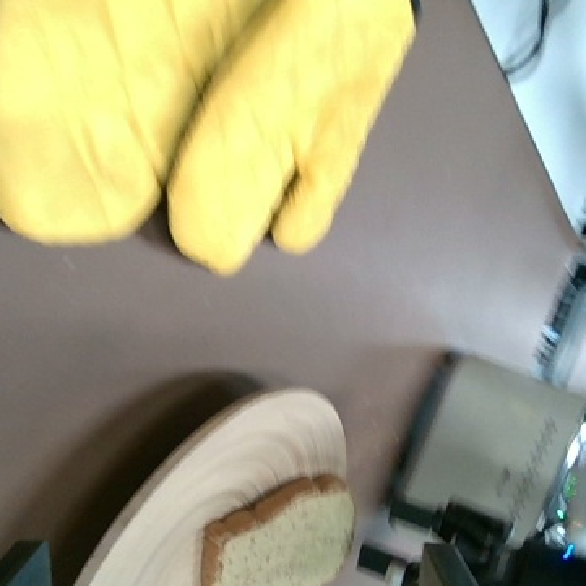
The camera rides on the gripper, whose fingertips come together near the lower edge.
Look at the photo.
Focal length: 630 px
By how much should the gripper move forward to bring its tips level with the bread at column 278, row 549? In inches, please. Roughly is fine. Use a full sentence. Looking down the gripper's axis, the fingertips are behind the bread at column 278, row 549 by 12 in.
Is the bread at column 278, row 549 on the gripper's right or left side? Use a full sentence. To center on the bread at column 278, row 549, the arm must translate right.
